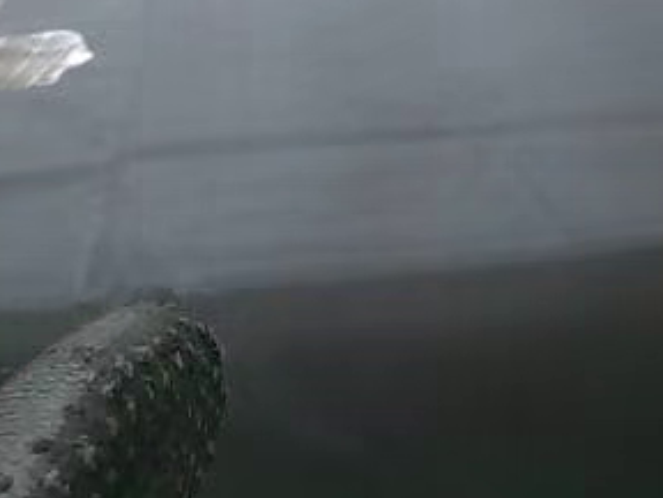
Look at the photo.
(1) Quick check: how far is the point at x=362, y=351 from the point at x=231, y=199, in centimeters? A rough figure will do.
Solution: About 7 cm.
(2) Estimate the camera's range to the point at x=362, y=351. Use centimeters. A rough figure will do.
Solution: Close to 26 cm.
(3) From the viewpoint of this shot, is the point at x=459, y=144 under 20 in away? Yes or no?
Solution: Yes
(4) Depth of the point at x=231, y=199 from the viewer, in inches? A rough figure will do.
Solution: The point at x=231, y=199 sits about 11 in away.
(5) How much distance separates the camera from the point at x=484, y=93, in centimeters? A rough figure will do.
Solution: Depth: 34 cm.
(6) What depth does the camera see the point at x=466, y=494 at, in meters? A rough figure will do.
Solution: That's 0.26 m.
